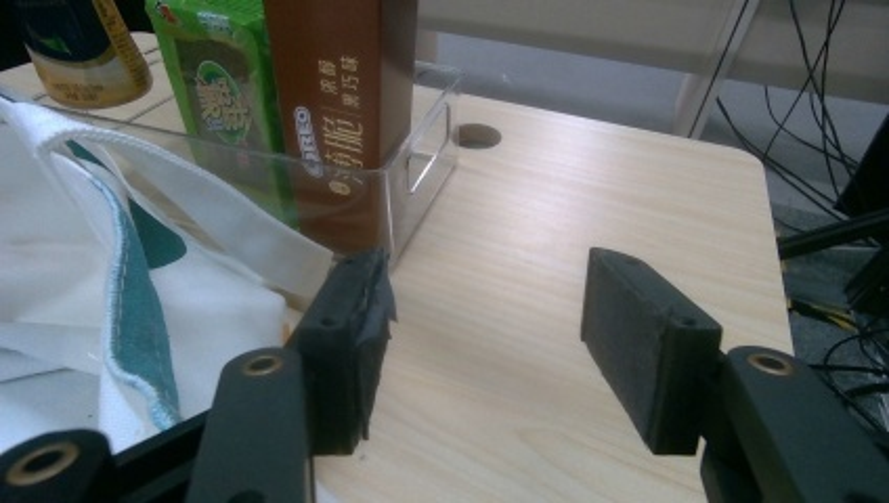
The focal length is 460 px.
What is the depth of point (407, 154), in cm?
26.8
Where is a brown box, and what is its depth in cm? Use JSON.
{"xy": [344, 40], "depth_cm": 19.9}
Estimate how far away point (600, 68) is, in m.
2.25
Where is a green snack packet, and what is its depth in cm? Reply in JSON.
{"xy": [210, 30], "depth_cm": 24.6}
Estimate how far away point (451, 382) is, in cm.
23.8
